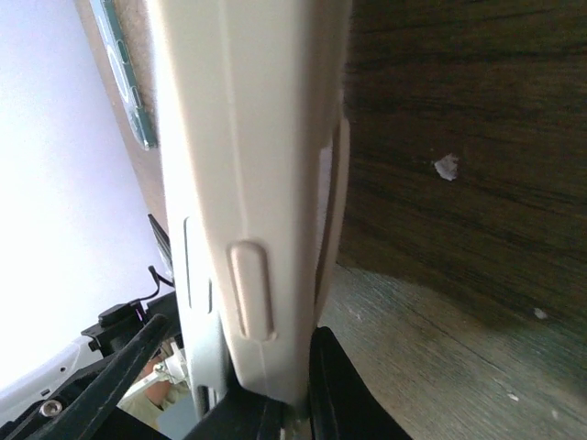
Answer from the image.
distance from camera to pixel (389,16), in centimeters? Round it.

8 centimeters

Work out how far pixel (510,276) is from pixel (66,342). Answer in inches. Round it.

36 inches

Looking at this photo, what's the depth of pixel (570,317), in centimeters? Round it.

7 centimeters

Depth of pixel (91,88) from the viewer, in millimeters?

648 millimeters

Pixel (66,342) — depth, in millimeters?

771 millimeters

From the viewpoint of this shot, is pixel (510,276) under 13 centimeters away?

Yes

